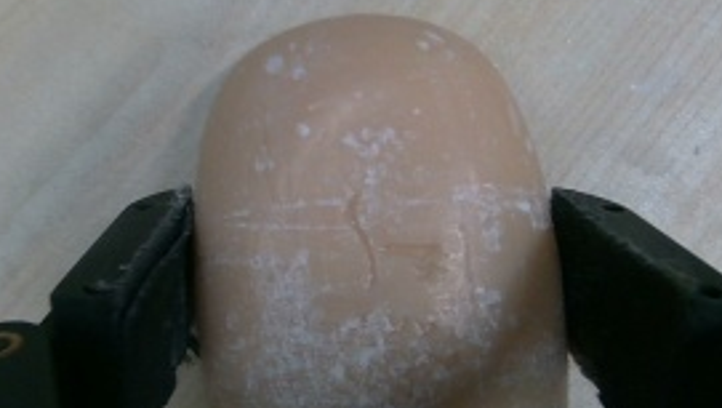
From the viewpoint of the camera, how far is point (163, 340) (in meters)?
0.075

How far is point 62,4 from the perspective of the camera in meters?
0.111

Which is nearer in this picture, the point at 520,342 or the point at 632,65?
the point at 520,342

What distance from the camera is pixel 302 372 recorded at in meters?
0.072

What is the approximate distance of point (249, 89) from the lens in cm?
8.2

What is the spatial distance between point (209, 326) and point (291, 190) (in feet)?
0.071

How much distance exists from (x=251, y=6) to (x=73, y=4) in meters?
0.036

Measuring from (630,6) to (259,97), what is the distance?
8.3 centimetres

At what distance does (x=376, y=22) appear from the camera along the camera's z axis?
84 mm

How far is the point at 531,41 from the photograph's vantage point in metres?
0.118

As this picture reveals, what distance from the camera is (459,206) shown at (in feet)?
0.253

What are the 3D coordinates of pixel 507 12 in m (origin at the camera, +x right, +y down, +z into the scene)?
(0.029, -0.039, 0.118)

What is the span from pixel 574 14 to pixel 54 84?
105 millimetres

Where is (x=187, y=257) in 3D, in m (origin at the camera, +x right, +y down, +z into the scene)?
(-0.025, 0.008, 0.083)

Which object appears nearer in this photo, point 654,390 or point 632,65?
point 654,390

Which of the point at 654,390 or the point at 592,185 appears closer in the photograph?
the point at 654,390

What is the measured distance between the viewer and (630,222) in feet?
0.279

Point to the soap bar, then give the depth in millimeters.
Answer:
(374, 273), 74 millimeters
